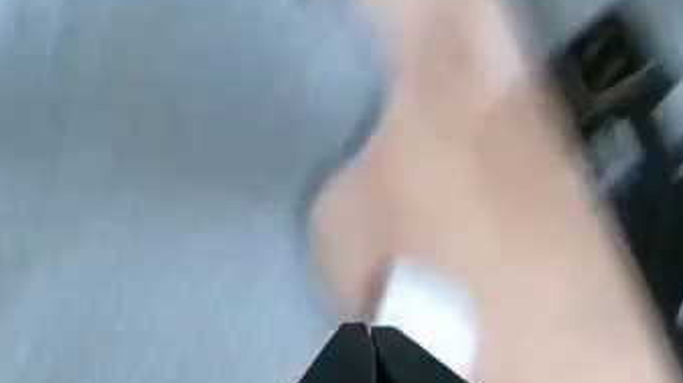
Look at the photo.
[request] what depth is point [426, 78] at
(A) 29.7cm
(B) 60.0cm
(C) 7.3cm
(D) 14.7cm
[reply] (A) 29.7cm
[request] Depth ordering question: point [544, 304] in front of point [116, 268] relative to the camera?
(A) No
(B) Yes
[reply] (A) No
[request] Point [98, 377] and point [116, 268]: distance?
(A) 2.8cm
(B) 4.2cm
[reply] (A) 2.8cm
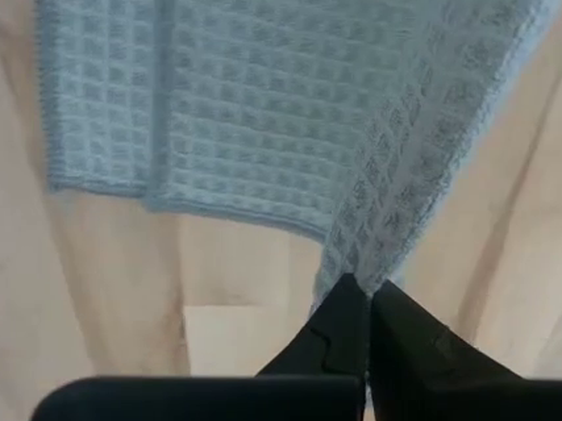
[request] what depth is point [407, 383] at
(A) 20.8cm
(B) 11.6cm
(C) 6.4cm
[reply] (C) 6.4cm
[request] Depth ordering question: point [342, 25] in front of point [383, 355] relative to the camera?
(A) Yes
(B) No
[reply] (B) No
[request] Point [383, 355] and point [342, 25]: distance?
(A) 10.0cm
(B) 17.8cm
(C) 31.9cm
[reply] (A) 10.0cm
